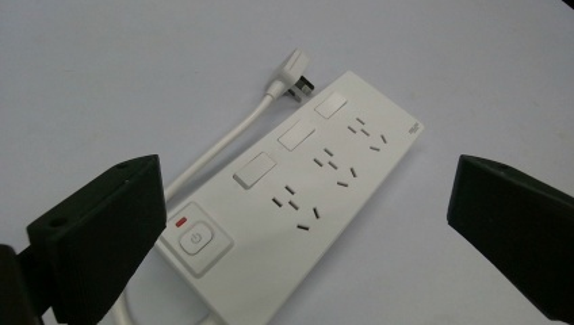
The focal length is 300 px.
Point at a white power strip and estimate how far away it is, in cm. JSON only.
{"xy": [253, 228], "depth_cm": 18.3}
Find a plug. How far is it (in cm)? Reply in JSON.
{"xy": [290, 83], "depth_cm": 24.6}
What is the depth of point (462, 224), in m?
0.09
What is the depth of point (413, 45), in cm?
34.5
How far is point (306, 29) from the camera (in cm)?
32.7
